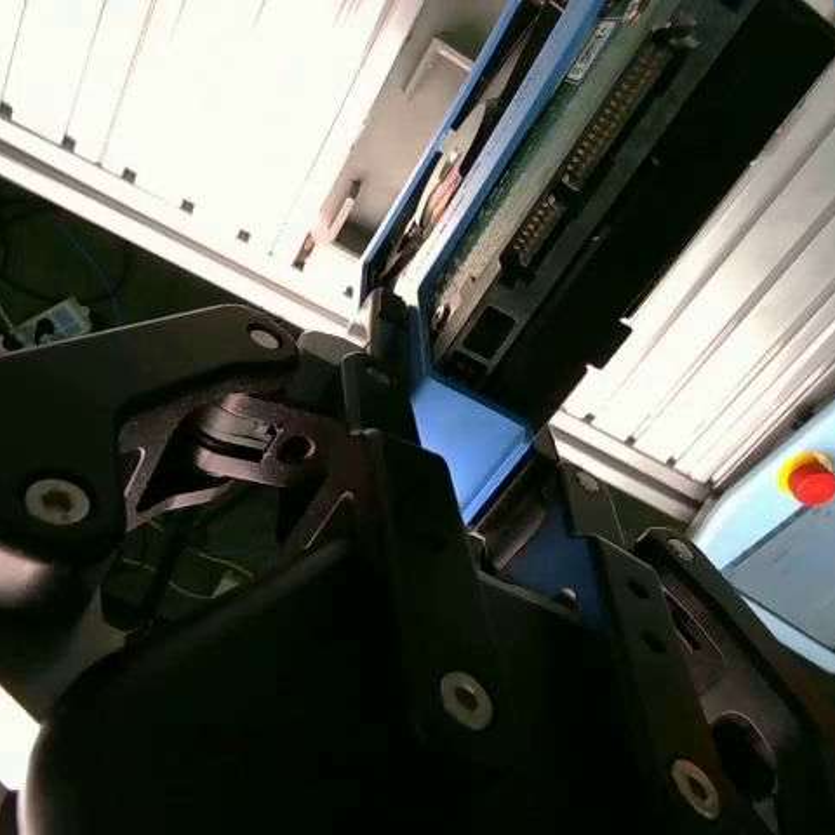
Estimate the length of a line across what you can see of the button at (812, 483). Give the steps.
True span ≈ 3.1 cm
Edge pixels: (795, 467), (829, 500)
Span in pixels = √((829 − 795)² + (500 − 467)²) = 47 px
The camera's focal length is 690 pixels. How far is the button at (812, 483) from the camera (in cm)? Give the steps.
Distance = focal length × true span ÷ span in pixels = 690 × 3.1 ÷ 47 = 45.5 cm
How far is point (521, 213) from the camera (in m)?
0.125
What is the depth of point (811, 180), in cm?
42.6
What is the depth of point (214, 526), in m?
1.608
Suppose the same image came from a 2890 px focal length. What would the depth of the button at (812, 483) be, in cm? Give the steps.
Distance = focal length × true span ÷ span in pixels = 2890 × 3.1 ÷ 47 = 190.6 cm
